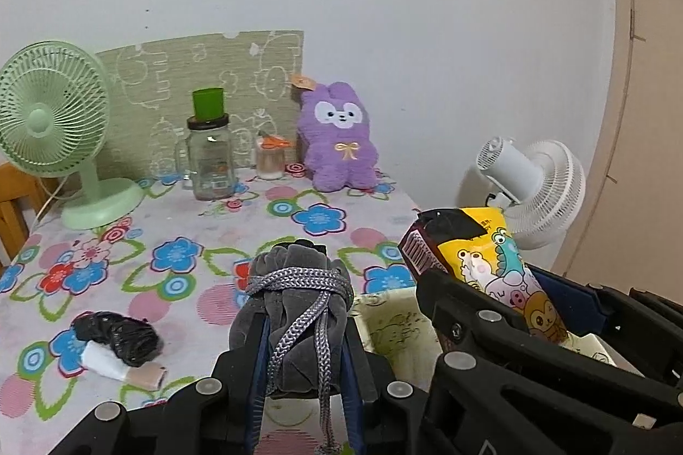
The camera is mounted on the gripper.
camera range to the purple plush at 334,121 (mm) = 569
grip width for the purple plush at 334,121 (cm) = 11.6
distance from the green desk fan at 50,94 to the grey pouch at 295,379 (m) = 0.469
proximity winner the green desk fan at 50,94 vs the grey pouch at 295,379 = grey pouch
